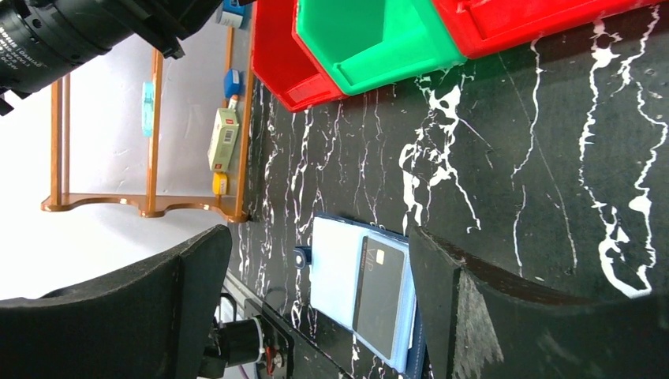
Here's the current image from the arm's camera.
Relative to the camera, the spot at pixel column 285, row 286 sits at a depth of 46.9 centimeters.
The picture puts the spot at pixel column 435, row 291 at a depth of 11.2 centimeters.
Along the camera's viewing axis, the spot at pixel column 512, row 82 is 19.5 centimeters out.
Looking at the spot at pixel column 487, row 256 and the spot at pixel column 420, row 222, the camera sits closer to the spot at pixel column 487, row 256.
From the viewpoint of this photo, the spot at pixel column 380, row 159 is 29.7 centimeters away.
